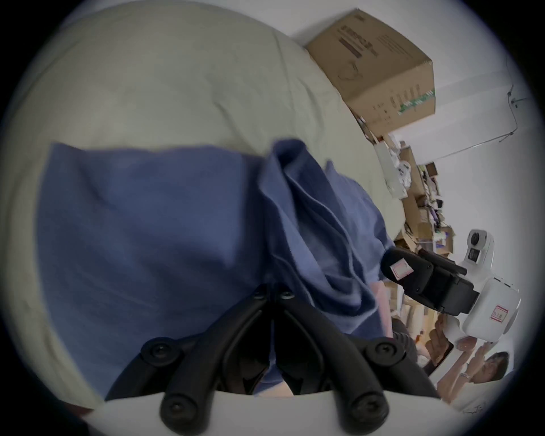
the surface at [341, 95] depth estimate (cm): 54
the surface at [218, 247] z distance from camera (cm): 10
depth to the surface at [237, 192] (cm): 13
